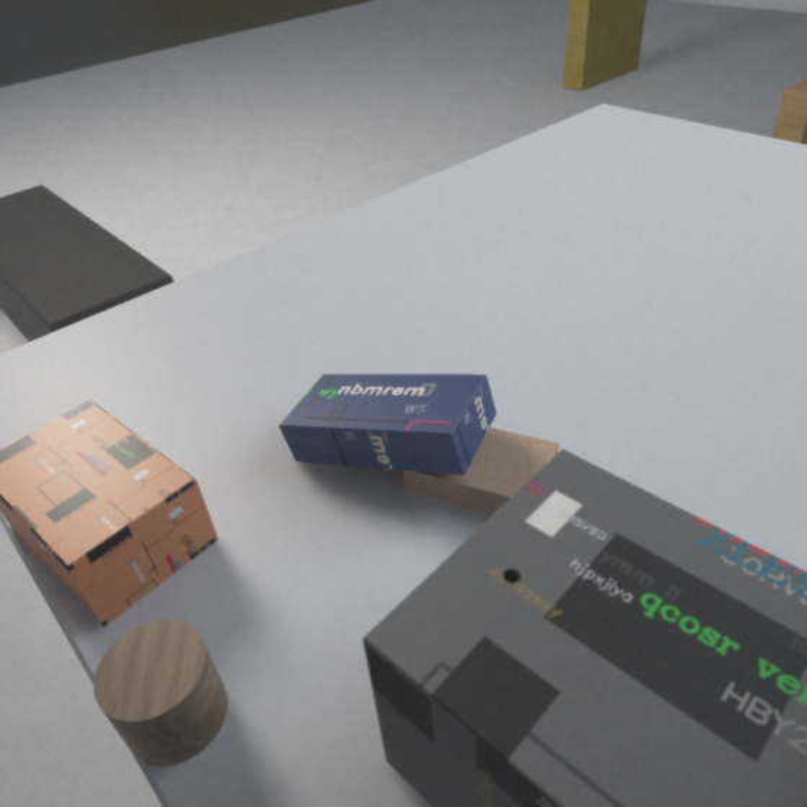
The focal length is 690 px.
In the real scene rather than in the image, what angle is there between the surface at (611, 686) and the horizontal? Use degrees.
around 0 degrees
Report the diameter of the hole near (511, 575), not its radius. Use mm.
around 5 millimetres
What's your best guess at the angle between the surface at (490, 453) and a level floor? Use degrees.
around 0 degrees
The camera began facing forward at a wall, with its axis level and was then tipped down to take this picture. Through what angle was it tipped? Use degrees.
around 39 degrees
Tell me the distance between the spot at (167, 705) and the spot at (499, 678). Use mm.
around 110 millimetres
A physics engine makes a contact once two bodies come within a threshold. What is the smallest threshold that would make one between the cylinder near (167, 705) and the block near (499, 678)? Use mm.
around 59 millimetres
